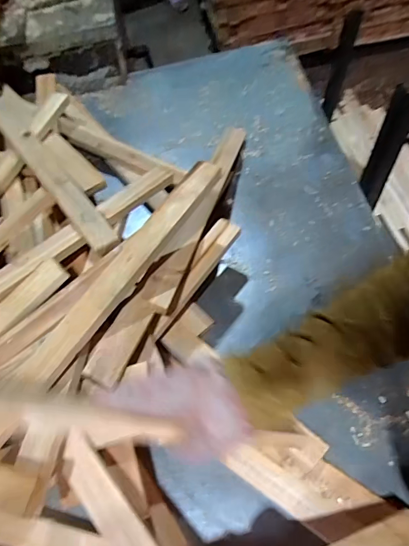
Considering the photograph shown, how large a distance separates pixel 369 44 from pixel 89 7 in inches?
59.08

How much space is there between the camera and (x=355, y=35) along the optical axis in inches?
78.16

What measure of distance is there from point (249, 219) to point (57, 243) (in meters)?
0.333

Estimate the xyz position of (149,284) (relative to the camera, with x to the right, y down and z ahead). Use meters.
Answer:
(-0.073, 0.021, 0.500)

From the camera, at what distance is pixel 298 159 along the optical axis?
0.792 meters

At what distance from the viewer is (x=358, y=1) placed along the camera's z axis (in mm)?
1890

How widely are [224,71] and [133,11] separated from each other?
5.749 ft

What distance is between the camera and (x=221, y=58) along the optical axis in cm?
101.1

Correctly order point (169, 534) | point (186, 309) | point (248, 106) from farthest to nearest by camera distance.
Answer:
point (248, 106) > point (186, 309) > point (169, 534)

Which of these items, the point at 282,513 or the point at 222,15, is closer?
the point at 282,513

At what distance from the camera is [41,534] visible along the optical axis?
0.394 m

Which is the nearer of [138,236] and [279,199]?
[138,236]

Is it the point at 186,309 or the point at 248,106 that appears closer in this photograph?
the point at 186,309

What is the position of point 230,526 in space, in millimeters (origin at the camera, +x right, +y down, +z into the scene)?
(33, 320, 426)

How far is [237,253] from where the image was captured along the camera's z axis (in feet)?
2.207

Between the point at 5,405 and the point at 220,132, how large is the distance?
67.9 cm

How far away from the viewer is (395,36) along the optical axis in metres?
2.033

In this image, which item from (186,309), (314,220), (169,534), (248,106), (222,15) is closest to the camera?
(169,534)

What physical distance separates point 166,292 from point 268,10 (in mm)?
1772

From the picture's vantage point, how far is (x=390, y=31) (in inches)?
79.47

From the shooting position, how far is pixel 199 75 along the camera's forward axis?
975mm

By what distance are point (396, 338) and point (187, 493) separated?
32.3 cm

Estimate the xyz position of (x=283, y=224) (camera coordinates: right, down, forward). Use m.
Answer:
(0.135, -0.073, 0.703)
